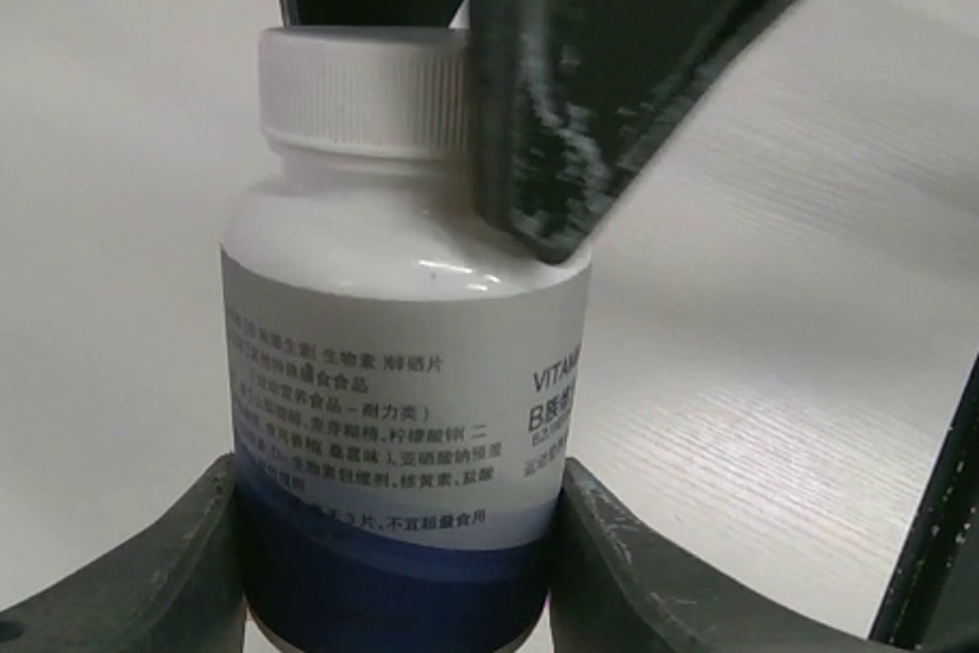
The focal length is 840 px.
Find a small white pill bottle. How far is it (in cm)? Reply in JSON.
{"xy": [404, 346], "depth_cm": 9.6}
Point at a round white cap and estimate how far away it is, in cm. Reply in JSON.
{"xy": [366, 91], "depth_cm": 9.3}
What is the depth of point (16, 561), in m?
0.422
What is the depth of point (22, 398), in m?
0.441
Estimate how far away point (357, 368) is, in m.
0.098
